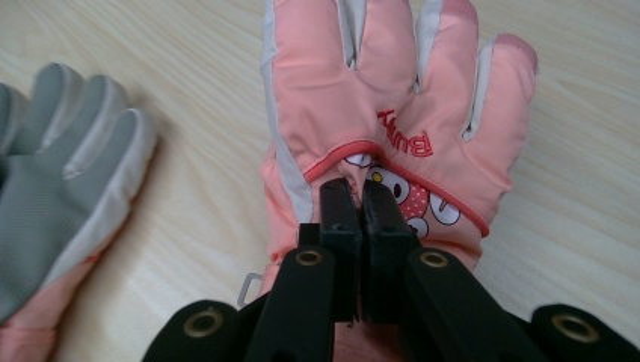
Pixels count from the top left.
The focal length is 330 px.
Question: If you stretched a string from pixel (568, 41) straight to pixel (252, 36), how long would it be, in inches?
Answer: Somewhere around 7.8 inches.

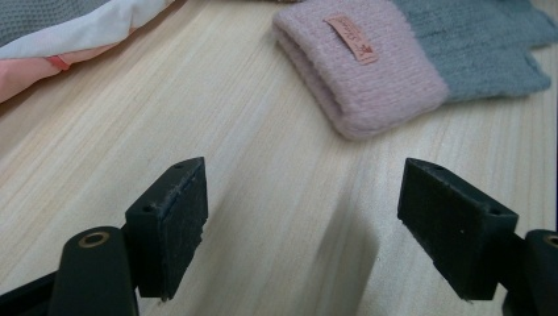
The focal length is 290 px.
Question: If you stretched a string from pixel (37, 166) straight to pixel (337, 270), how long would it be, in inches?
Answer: Somewhere around 5.0 inches.

